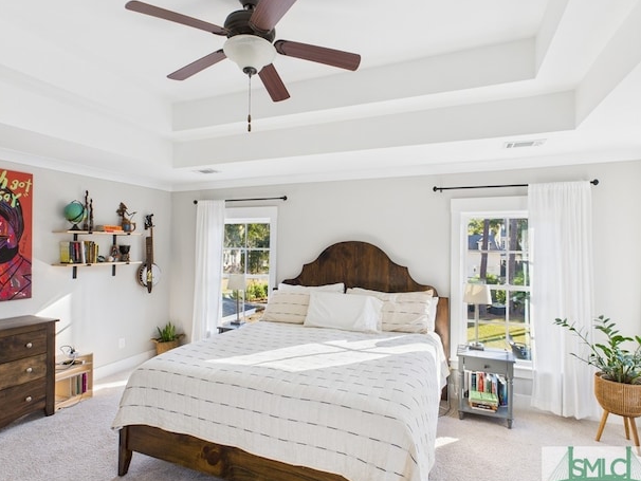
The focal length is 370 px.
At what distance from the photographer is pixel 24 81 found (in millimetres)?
2501

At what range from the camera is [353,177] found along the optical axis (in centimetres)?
406

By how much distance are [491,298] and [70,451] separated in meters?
3.69

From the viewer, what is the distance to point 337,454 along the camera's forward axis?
178cm

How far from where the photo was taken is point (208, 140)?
3727 millimetres

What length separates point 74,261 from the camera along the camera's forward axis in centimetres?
365

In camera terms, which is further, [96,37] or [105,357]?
[105,357]

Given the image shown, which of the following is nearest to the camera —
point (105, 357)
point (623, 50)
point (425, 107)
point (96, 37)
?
point (623, 50)

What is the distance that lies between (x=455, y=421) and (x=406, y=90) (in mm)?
2746

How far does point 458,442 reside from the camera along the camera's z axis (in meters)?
2.81

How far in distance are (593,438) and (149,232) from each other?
4.93 meters

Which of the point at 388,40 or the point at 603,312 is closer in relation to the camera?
the point at 388,40

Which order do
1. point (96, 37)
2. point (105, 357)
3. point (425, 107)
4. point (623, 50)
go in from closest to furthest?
point (623, 50) → point (96, 37) → point (425, 107) → point (105, 357)

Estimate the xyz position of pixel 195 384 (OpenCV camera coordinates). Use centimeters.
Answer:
(-74, 85, 216)

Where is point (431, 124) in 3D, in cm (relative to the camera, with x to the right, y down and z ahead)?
(88, -93, 294)

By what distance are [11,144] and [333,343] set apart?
310cm

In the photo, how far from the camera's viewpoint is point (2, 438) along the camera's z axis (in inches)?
110

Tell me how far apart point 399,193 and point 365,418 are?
8.50 feet

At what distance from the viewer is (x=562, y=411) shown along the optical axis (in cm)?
318

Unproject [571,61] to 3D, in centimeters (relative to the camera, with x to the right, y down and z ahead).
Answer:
(150, -107, 220)

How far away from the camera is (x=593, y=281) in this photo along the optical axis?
10.4 feet

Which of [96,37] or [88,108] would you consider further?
[88,108]

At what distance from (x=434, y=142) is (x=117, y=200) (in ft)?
11.6
